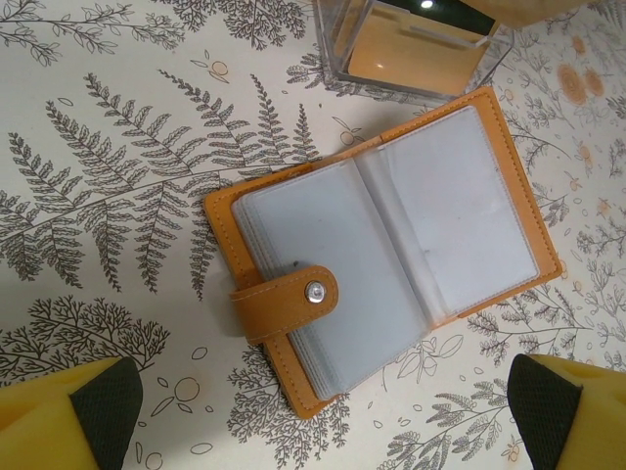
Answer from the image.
the point at (418, 334) distance from lens ... 18 centimetres
estimated depth of the point at (299, 216) ... 17 centimetres
depth order the point at (341, 33) vs the point at (251, 201) - farther ... the point at (341, 33)
measured distance the point at (305, 107) to the point at (341, 33) ... 4 centimetres
the point at (305, 107) camera depth ... 20 centimetres
the point at (225, 253) depth value ... 16 centimetres
